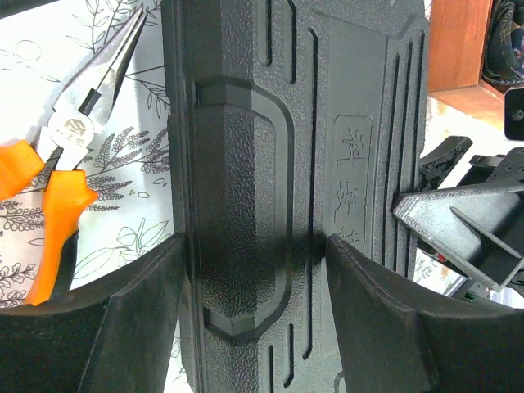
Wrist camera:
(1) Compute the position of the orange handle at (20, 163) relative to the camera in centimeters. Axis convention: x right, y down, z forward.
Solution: (-8.6, -1.3, 11.1)
